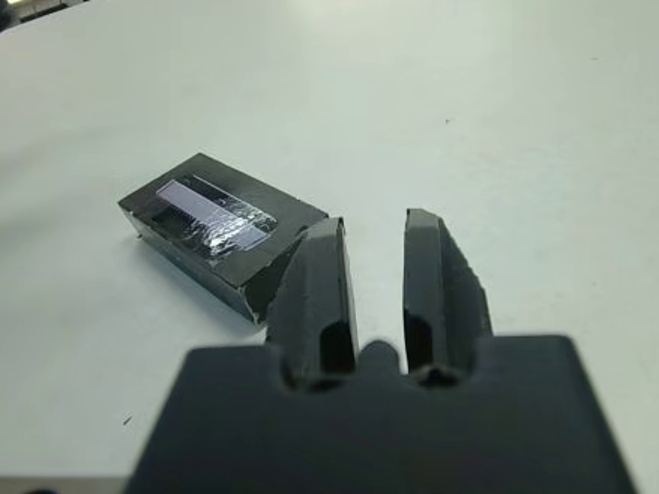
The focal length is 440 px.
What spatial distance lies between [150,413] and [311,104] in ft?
0.84

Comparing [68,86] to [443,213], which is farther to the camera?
[68,86]

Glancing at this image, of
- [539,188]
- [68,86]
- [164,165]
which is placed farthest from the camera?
[68,86]

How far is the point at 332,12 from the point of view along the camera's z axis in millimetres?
514

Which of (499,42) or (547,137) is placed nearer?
(547,137)

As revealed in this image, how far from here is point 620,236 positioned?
0.20m

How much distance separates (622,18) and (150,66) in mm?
463

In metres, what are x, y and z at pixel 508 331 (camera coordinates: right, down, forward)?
(0.076, 0.036, 0.183)

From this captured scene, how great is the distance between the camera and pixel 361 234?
9.49 inches

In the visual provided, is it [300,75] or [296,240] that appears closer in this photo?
[296,240]

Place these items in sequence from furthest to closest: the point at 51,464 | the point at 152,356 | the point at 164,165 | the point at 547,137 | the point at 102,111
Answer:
the point at 102,111, the point at 164,165, the point at 547,137, the point at 152,356, the point at 51,464

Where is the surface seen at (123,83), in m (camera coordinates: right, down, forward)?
(-0.199, -0.160, 0.463)

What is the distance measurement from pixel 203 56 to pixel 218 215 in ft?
1.03

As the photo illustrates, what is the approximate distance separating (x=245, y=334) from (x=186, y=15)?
0.54 meters

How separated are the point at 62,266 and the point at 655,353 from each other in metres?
0.30

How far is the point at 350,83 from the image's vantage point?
376 mm

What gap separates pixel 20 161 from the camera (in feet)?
1.25

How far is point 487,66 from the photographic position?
35.3cm

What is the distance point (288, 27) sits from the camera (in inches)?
19.73

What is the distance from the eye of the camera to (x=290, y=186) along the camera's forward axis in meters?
0.29

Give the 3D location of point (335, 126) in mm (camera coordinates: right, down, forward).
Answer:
(5, -88, 328)

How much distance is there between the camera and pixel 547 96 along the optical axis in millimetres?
304

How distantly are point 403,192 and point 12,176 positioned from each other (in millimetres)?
299
